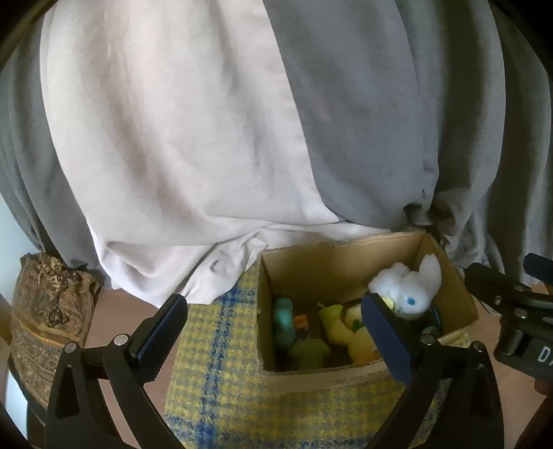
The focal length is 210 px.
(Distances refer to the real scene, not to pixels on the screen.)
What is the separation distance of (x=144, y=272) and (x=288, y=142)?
0.343 metres

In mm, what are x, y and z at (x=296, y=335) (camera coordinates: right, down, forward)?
(29, 133, 258)

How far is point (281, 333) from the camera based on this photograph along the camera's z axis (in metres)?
0.247

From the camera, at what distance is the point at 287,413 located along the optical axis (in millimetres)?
215

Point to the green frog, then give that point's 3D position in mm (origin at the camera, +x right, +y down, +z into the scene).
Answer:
(308, 351), at (42, 146, 236)

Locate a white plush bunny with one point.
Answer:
[408, 290]

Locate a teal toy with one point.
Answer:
(285, 319)

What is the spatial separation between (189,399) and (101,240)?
27.8 centimetres

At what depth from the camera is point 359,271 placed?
0.278 metres

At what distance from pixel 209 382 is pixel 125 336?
27.7 cm

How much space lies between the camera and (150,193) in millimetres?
255

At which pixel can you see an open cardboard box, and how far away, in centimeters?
(332, 266), 27.0 centimeters

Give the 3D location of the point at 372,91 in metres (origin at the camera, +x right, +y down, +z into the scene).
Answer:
(0.119, -0.174, 0.195)

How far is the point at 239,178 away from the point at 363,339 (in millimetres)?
268

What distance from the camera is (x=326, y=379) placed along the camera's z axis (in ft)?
0.528

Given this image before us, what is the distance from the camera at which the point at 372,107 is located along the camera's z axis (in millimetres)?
212

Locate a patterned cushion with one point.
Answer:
(45, 311)

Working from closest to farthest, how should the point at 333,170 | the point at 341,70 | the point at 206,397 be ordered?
the point at 341,70 → the point at 206,397 → the point at 333,170

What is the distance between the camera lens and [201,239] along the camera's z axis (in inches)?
13.96

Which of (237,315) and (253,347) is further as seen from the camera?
(237,315)

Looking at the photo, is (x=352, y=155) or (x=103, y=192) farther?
(x=352, y=155)

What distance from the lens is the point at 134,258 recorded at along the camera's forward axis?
0.312 m
